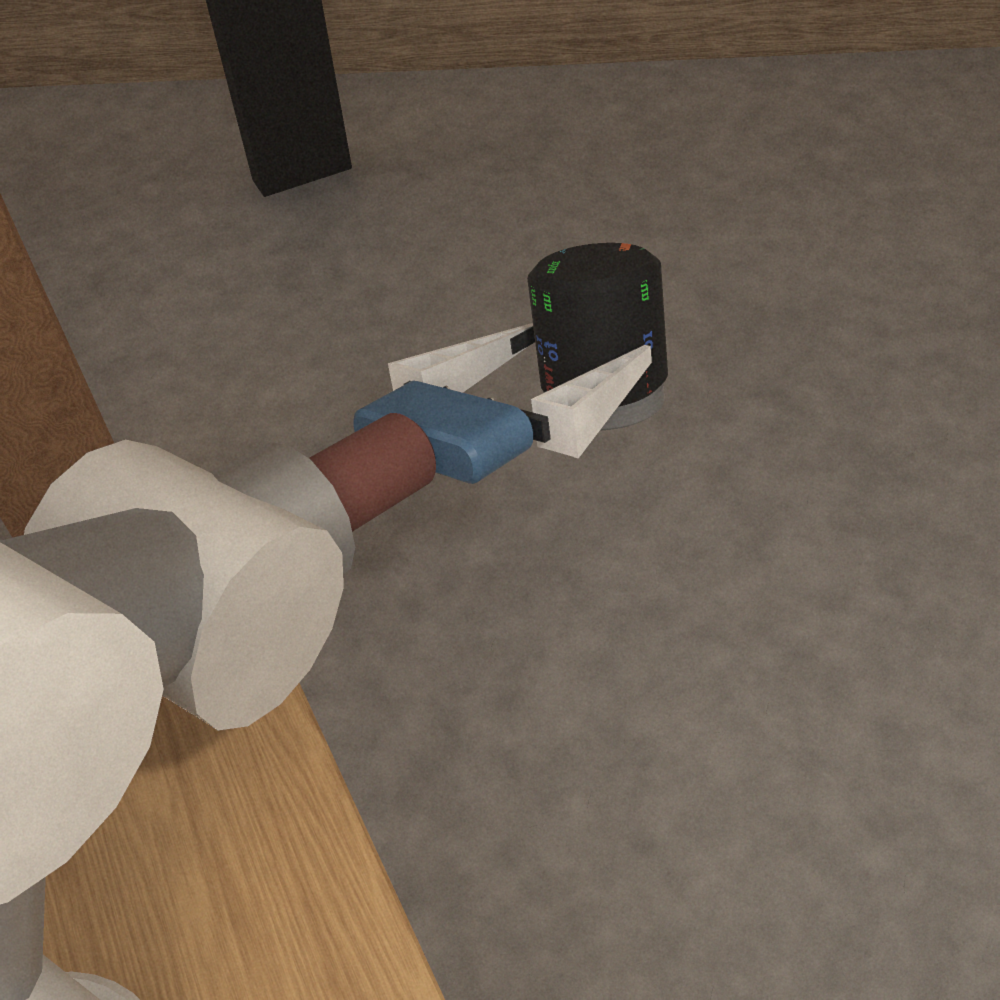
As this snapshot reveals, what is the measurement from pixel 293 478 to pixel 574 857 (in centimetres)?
106.3

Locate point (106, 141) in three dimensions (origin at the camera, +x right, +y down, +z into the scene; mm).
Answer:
(-945, -861, 2709)

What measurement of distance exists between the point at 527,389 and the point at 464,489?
261 millimetres

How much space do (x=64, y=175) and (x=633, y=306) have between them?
233.4cm

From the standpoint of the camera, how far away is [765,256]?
2.255 meters

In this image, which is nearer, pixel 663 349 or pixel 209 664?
pixel 209 664

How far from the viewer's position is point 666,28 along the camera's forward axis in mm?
2736

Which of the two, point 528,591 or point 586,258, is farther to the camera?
point 528,591

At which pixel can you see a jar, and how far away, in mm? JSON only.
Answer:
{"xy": [600, 319], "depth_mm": 657}

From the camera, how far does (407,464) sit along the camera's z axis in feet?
1.887

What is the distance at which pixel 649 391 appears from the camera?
689 mm

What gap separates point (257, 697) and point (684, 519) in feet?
4.511

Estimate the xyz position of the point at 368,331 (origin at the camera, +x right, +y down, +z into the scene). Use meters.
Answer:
(-0.254, -0.325, 2.179)

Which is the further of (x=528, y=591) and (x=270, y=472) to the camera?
(x=528, y=591)

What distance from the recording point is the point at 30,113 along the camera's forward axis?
2822 millimetres

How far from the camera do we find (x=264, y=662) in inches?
19.65

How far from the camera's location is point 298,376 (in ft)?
6.906

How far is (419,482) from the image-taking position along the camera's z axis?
0.587m
